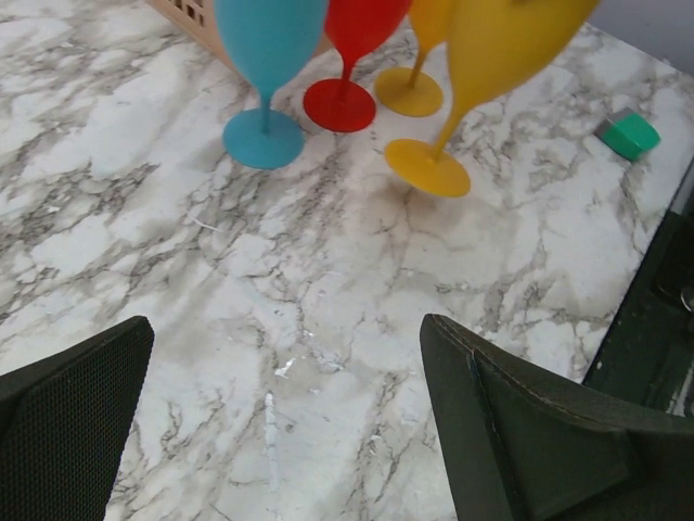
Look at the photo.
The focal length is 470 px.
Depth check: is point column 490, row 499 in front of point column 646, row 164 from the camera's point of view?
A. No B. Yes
B. Yes
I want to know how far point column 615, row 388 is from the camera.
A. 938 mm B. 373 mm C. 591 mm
B. 373 mm
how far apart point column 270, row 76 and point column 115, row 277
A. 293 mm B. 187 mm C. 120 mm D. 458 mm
B. 187 mm
